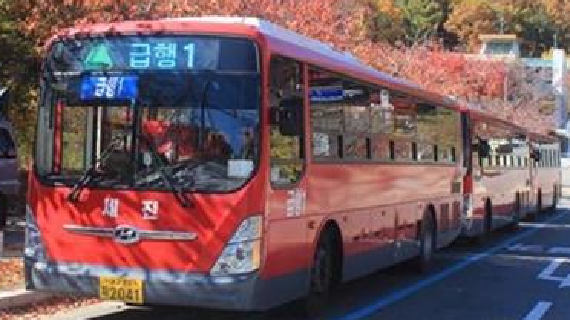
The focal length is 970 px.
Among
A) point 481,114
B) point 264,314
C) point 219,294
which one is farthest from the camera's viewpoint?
point 481,114

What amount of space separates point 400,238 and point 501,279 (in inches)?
81.1

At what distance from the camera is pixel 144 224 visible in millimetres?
9313

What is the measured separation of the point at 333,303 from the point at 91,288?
386cm

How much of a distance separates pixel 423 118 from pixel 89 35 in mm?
8160

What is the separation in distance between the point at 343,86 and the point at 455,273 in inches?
228

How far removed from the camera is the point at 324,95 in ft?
36.8

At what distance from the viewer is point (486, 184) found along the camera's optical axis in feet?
74.2

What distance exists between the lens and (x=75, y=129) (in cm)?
983

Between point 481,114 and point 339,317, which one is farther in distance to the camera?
point 481,114

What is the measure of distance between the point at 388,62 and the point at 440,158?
2488 centimetres

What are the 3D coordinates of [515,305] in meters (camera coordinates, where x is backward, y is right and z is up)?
(-12.73, 2.95, -1.86)

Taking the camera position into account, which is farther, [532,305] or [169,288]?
[532,305]

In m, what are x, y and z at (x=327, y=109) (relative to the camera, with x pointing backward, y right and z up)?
(-11.29, 0.49, 0.59)

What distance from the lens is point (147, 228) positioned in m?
9.30

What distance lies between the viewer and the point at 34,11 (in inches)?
661

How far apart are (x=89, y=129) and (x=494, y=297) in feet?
21.1

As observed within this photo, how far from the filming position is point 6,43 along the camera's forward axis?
19.4 meters

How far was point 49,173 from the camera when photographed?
9814 millimetres

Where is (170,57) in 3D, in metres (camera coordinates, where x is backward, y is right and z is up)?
(-9.67, -1.14, 1.03)

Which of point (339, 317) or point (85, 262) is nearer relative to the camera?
point (85, 262)

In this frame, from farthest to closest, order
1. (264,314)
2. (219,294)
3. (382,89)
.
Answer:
(382,89), (264,314), (219,294)

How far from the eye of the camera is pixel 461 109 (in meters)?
20.8
